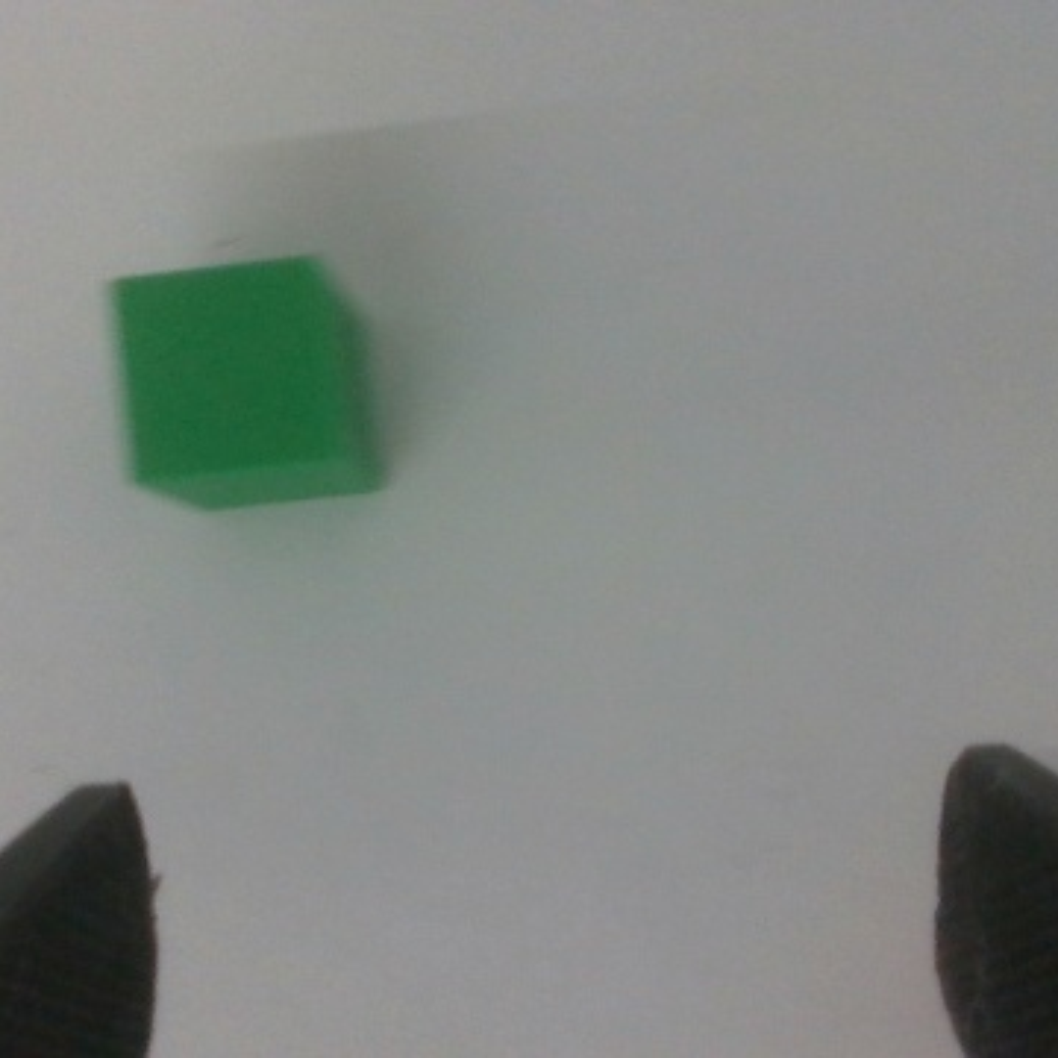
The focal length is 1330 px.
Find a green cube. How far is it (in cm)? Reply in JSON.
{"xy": [239, 333], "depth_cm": 27.8}
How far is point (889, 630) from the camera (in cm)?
32.3
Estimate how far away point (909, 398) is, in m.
0.331
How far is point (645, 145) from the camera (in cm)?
34.5
